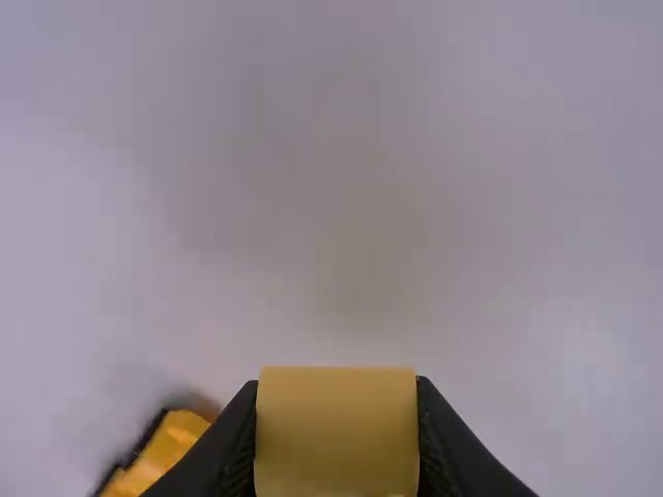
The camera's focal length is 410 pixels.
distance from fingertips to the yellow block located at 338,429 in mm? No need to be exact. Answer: 18 mm
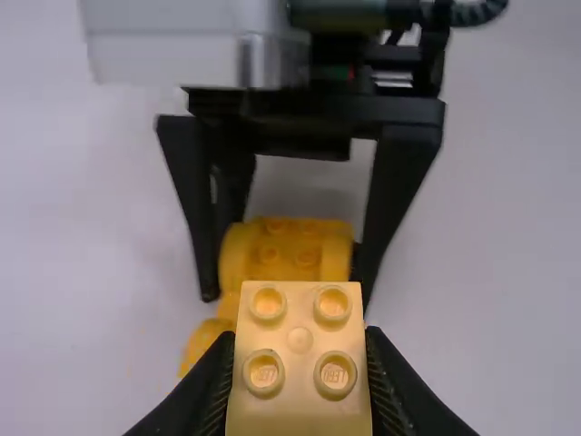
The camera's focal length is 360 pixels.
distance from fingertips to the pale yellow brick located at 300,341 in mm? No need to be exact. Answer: 4 mm
